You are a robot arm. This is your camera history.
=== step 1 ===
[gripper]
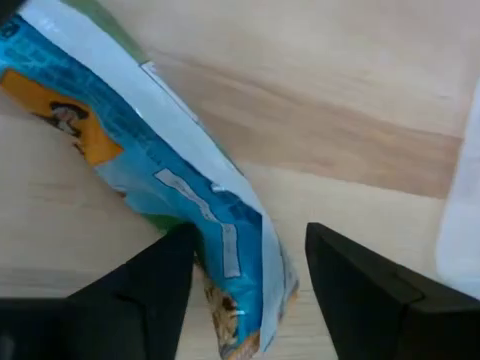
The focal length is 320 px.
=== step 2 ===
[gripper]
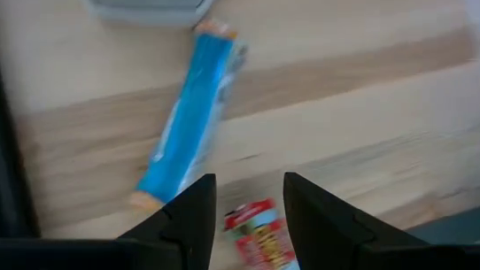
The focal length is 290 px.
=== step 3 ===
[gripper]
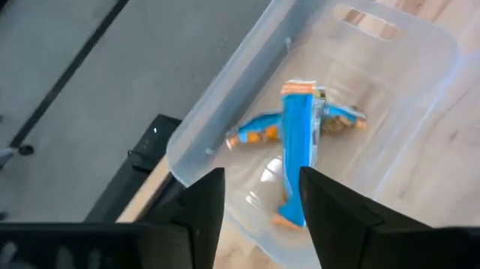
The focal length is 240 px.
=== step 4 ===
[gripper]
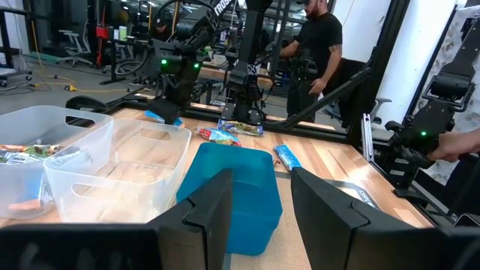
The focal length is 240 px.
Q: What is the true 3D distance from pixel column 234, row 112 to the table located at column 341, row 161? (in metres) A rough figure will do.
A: about 0.34 meters
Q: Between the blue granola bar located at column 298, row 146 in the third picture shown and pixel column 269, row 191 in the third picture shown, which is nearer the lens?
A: the blue granola bar located at column 298, row 146 in the third picture shown
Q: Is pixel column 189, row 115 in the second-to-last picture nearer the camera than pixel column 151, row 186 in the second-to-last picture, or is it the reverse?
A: pixel column 189, row 115 in the second-to-last picture
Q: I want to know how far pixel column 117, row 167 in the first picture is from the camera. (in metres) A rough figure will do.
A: about 0.09 meters
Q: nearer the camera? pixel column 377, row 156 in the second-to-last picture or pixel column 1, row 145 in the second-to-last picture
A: pixel column 377, row 156 in the second-to-last picture
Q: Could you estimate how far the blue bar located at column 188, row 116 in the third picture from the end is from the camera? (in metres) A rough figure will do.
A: about 0.19 meters
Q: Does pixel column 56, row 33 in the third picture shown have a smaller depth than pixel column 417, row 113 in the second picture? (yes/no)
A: no
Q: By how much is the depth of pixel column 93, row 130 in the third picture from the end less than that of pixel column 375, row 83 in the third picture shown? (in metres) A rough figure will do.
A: 0.05 meters
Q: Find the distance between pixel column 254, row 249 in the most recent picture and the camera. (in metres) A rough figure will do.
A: about 0.30 meters
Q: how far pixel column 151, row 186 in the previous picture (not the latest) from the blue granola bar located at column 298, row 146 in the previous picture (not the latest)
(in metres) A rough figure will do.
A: about 0.16 meters
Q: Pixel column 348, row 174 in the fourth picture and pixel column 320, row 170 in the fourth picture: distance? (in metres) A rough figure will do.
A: about 0.07 meters
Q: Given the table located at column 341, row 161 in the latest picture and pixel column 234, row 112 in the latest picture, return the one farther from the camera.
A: pixel column 234, row 112 in the latest picture
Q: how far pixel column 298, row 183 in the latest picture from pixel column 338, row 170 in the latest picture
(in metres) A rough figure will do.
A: about 0.54 meters
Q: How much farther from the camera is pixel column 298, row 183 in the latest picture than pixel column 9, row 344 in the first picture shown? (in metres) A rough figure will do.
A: 0.06 meters
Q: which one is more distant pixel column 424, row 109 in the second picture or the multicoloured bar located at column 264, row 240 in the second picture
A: pixel column 424, row 109 in the second picture
